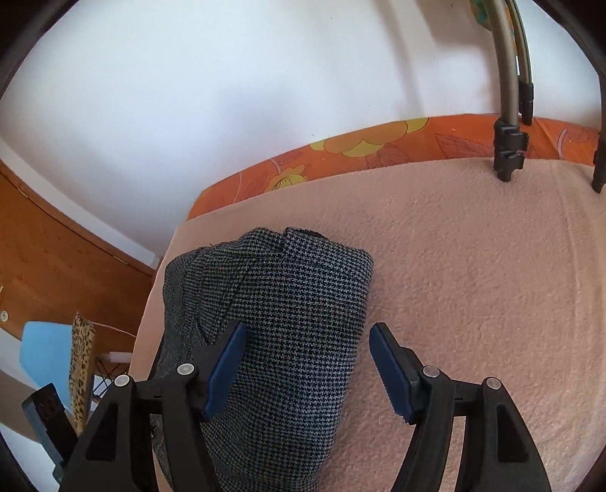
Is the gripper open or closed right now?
The gripper is open, with a clear gap between its two fingers.

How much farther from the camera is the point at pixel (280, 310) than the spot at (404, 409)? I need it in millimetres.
56 mm

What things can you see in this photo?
I can see a dark checked garment or cloth, a pinkish-beige covered surface, orange floral fabric, a white wall, a light blue object, a leopard-print item, some metal poles and a black gripper.

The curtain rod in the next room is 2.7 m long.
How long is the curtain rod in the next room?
It is 2.7 m long.

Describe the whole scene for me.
A folded dark checked cloth lies on a pinkish-beige covered surface, with black gripper fingers in front of it. Orange floral fabric shows along the far edge next to a white wall, and grey poles with black fittings stand at the upper right. On the left there is a brown wooden area, with a light blue object and a leopard-print item below it.

